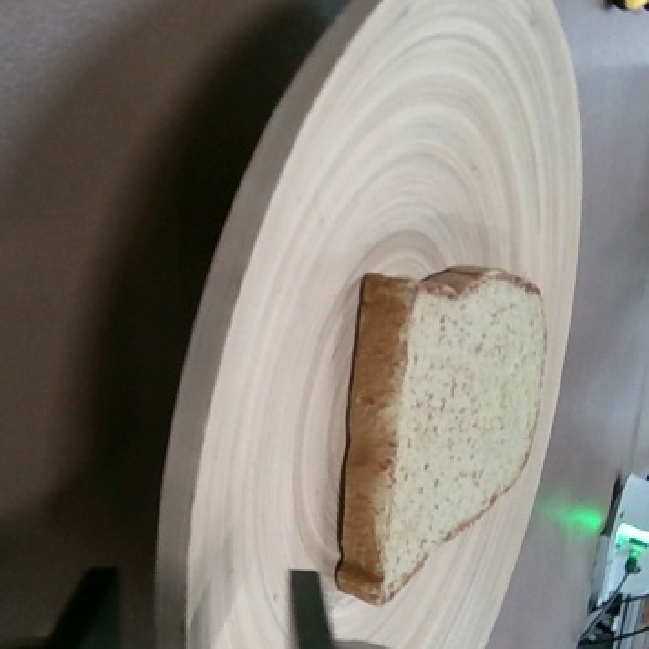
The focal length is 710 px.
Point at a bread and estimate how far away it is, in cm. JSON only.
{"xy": [449, 347], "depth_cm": 26.3}
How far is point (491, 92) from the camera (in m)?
0.254
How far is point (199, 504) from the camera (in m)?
0.133
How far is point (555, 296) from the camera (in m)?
0.359
